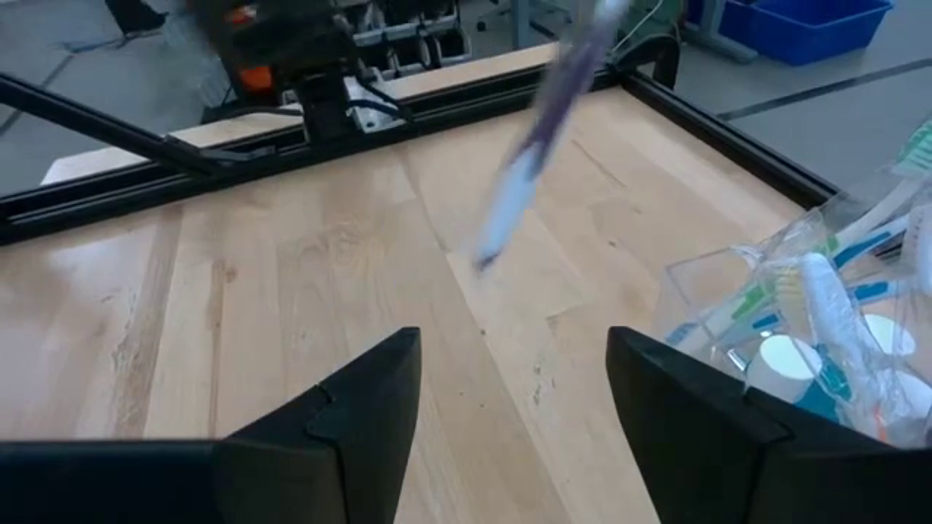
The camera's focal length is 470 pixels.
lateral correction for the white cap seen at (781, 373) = 11.8 cm to the right.
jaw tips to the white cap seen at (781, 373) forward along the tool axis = 6.7 cm.
